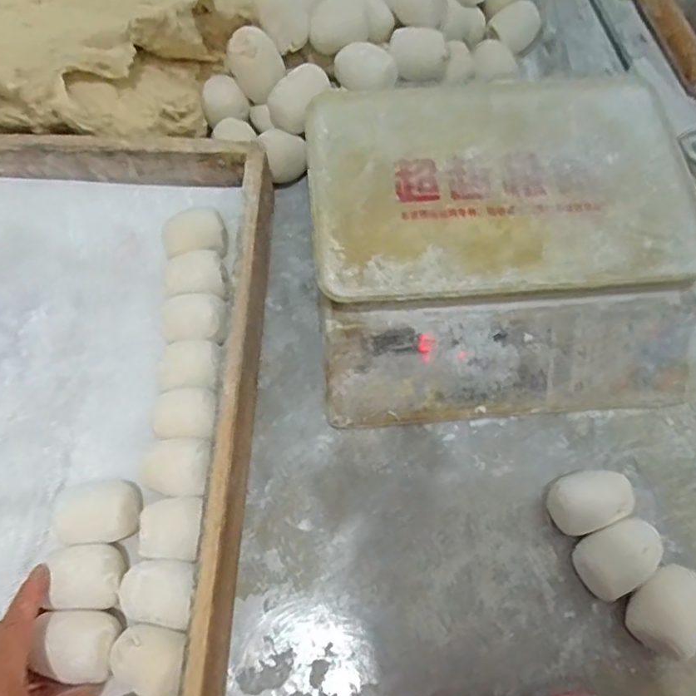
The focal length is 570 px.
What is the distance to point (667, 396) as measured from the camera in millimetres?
523

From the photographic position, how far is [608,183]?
532 millimetres

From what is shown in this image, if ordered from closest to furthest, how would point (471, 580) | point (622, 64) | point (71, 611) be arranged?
point (71, 611) < point (471, 580) < point (622, 64)

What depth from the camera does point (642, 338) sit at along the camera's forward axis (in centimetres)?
50.7

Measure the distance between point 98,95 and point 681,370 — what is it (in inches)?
24.53

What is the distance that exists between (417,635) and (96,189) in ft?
1.774

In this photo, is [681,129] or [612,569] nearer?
[612,569]

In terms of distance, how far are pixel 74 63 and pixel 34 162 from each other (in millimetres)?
102

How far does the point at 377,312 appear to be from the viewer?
492mm

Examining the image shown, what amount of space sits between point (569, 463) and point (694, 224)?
9.04 inches

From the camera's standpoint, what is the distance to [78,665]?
386mm

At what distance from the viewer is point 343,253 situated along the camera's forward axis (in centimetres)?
49.3

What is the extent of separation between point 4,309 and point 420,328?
0.406m

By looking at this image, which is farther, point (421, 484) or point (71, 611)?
point (421, 484)

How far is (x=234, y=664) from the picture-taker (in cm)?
42.6

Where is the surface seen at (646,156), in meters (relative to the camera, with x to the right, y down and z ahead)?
(0.271, -0.171, 0.540)

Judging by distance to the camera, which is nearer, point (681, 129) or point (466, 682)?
point (466, 682)

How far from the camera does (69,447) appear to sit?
503mm

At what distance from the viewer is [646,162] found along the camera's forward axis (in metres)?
0.539

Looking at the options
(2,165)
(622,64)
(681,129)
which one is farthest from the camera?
(622,64)

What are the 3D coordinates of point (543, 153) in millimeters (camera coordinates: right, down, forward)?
(181, -178, 552)

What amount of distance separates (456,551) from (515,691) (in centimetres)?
11.3

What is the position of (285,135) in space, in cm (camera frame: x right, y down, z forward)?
(-6.5, -21.9, 62.5)
